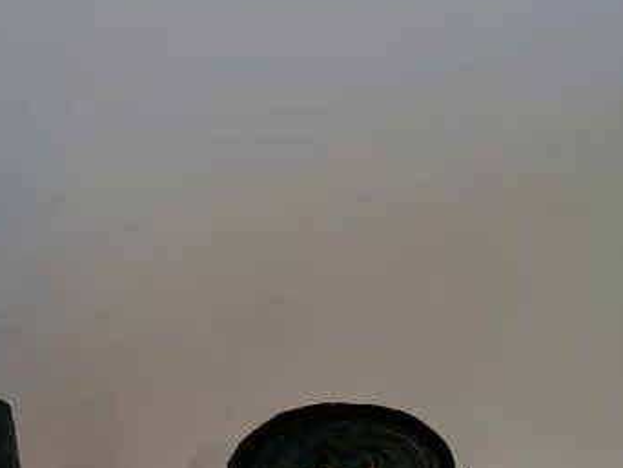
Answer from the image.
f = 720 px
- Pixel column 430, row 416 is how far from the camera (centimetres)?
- ~45.9 cm
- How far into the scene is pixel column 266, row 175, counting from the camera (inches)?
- ~16.9 in
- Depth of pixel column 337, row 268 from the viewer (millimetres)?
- ~439 mm
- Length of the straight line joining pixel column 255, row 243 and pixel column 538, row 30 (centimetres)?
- ~19.8 cm
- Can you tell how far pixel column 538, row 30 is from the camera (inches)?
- ~14.8 in
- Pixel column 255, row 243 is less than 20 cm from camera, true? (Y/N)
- N
